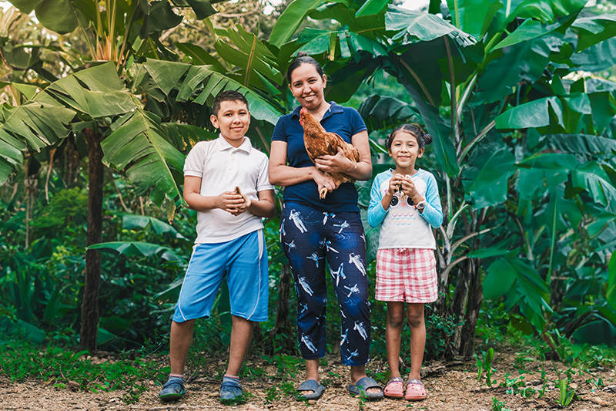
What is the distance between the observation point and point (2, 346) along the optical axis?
433 cm

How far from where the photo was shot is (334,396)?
3.11 m

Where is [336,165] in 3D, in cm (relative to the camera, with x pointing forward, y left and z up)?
(271, -15, 22)

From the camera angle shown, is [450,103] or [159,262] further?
[159,262]

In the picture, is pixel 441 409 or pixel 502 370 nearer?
pixel 441 409

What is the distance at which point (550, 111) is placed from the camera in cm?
406

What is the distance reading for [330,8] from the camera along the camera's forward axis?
4051mm

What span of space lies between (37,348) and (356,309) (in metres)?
3.46

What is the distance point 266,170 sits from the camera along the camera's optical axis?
3.13 metres

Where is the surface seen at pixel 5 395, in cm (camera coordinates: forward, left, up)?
(329, 200, -125)

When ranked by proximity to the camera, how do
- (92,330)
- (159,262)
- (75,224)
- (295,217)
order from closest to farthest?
(295,217), (92,330), (159,262), (75,224)

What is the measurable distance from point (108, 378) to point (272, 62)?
2602 mm

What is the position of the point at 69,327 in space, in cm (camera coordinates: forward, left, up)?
(556, 266, -136)

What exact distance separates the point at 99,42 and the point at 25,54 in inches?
34.5

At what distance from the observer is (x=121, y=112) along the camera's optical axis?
11.9ft

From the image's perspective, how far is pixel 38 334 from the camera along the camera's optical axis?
16.2ft

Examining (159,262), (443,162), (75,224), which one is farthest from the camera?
(75,224)

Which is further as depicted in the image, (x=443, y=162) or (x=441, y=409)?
(x=443, y=162)

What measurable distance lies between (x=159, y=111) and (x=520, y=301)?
3.28 metres

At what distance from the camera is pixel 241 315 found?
295cm

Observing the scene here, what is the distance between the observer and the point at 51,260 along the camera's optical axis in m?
6.57

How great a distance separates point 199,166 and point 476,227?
2.49 meters

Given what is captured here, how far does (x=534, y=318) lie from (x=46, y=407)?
3413mm
